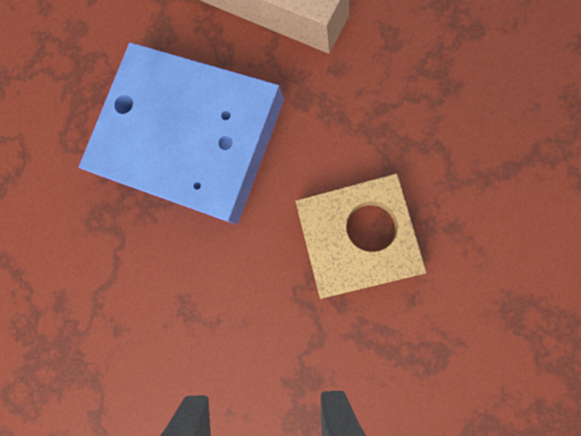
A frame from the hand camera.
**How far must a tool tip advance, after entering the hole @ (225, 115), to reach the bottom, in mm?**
14

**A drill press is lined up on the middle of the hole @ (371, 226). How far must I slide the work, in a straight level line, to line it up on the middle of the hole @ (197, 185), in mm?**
146

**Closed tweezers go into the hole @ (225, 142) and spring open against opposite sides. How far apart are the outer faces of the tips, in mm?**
13

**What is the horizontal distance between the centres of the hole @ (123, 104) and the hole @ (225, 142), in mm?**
101

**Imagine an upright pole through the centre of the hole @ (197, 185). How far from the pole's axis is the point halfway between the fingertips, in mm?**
154

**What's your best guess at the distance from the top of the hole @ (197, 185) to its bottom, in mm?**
12

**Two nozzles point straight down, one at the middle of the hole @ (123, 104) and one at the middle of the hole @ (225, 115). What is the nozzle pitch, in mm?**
94

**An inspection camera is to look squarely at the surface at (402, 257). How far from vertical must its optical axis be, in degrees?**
0

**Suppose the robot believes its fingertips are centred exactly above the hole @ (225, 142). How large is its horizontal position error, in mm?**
173

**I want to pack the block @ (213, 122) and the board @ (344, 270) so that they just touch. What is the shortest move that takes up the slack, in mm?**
45

